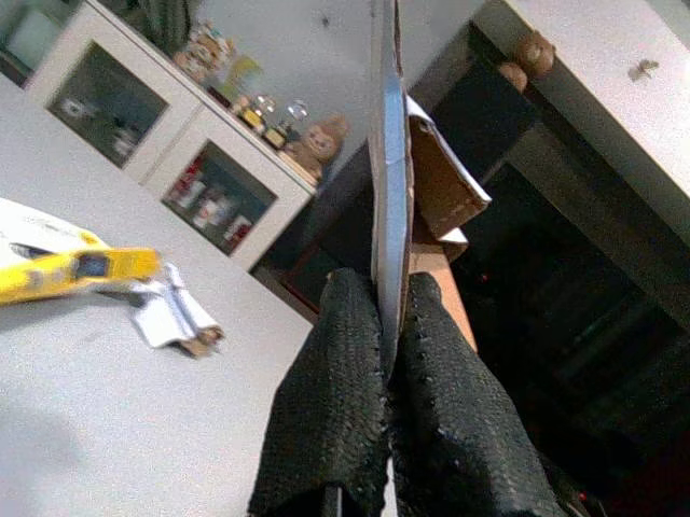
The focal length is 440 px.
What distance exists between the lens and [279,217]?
1124mm

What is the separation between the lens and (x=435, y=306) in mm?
79

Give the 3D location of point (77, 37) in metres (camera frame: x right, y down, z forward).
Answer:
(-0.627, -0.498, 0.999)

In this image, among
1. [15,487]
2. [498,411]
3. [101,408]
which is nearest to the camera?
[498,411]

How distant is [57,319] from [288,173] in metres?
0.796

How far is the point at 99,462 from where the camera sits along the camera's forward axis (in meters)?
0.273

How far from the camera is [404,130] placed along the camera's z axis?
0.275 ft

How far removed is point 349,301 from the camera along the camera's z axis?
77 millimetres

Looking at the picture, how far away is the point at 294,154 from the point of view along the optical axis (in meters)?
1.346

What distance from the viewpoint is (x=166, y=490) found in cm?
29.2

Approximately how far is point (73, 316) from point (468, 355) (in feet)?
1.279

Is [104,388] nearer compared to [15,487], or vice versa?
[15,487]

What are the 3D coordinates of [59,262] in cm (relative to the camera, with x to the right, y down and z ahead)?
(-21.9, 0.7, 32.7)

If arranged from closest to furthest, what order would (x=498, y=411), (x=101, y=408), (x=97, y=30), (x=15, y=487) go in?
(x=498, y=411), (x=15, y=487), (x=101, y=408), (x=97, y=30)

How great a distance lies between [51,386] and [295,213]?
863mm

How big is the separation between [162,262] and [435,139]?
505 millimetres

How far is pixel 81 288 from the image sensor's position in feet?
1.188

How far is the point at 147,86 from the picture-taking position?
41.59 inches

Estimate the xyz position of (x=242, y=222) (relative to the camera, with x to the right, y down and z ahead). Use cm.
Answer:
(-29.0, -8.3, 118.8)

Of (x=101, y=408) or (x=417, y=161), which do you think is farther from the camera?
(x=101, y=408)

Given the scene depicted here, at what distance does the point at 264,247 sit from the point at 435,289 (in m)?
1.083

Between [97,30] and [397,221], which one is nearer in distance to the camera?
[397,221]

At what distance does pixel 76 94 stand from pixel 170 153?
0.277 m
